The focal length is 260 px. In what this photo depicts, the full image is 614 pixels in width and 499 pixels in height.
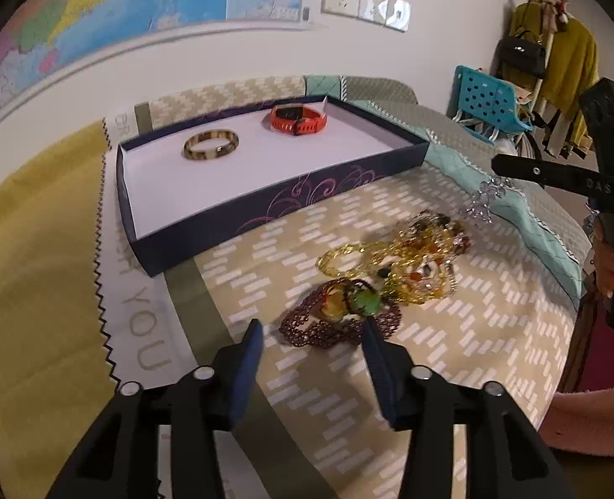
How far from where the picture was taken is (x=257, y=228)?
178mm

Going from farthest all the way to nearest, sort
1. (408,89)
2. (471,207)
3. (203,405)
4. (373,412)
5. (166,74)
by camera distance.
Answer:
(408,89), (166,74), (471,207), (373,412), (203,405)

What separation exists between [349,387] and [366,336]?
2.9cm

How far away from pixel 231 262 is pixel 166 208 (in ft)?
0.271

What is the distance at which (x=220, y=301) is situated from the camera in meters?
0.137

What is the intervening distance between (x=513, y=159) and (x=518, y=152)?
1.024 metres

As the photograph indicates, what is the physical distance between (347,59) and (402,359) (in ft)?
1.826

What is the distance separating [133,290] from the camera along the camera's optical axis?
13.3 cm

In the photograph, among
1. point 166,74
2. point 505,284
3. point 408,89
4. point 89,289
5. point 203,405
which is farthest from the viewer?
point 408,89

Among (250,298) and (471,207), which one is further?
(471,207)

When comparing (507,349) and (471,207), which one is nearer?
(507,349)

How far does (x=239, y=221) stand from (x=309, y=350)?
3.62 inches

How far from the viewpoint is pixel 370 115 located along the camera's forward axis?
0.990 ft

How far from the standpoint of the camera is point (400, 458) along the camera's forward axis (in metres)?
0.084

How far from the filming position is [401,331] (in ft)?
0.436

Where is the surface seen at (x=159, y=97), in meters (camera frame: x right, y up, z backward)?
(-0.221, 0.231, -0.291)

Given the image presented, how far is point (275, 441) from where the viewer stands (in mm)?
90

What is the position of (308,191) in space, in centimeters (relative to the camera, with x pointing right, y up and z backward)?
(0.1, 4.3, -18.6)

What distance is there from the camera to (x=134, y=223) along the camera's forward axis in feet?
0.559

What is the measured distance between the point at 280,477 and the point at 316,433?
28mm

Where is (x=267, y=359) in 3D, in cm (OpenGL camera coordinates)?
(-2.0, -5.4, -11.8)

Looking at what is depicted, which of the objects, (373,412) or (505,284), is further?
(505,284)

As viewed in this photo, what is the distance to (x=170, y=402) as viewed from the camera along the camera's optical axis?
6.1 centimetres
